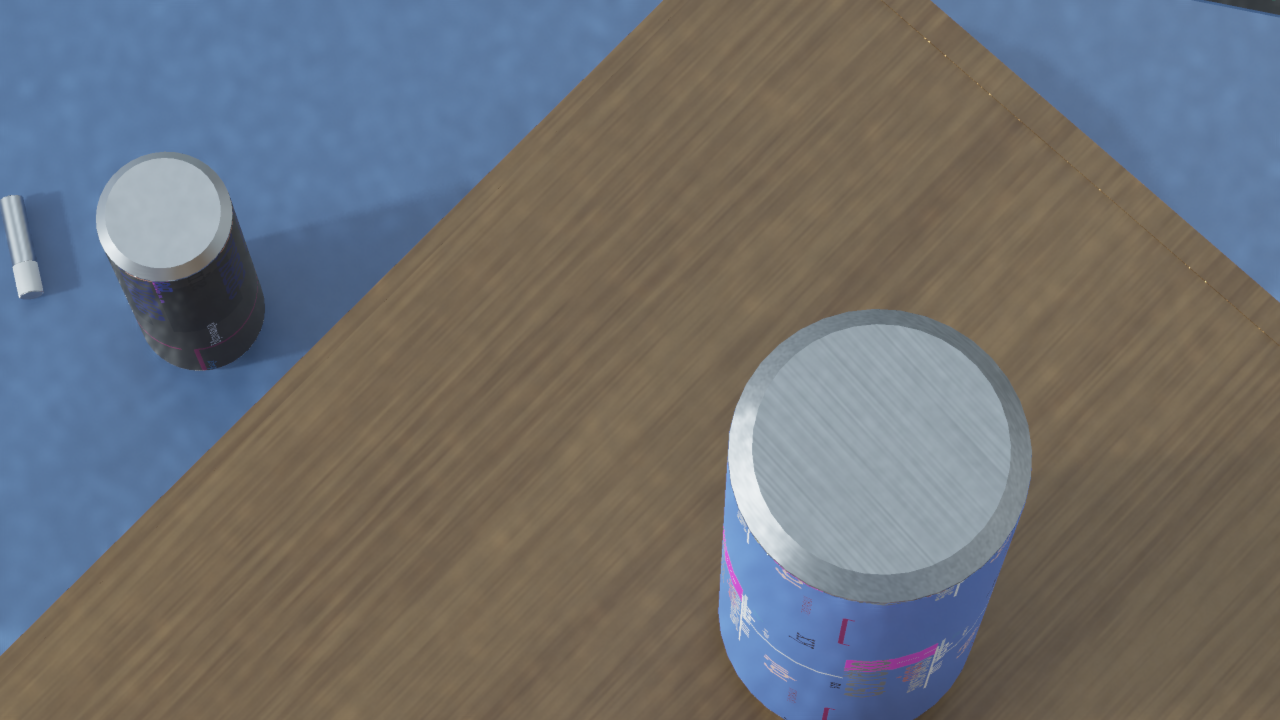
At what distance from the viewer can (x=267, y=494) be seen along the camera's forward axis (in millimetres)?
798

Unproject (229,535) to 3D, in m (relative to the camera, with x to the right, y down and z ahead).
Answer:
(-0.086, 0.037, 0.795)

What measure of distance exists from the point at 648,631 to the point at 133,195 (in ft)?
2.386

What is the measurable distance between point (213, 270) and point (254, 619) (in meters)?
0.705

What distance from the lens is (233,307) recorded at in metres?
1.538

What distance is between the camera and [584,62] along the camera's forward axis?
5.365 feet

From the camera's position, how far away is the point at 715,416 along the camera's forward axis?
2.631 ft

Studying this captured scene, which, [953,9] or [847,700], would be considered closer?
[847,700]

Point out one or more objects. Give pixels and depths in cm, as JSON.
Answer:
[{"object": "can", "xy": [181, 260], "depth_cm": 147.1}]

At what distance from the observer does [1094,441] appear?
2.624 feet

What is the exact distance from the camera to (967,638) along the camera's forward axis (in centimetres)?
73.2

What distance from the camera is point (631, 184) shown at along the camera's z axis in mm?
816

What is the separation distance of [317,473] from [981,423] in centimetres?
18.7

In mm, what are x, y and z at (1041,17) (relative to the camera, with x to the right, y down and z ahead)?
(173, -147, 1640)

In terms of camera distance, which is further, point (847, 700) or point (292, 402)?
point (292, 402)

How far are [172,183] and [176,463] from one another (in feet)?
0.509

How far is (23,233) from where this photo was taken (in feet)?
5.266

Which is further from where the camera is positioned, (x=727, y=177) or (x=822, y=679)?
(x=727, y=177)
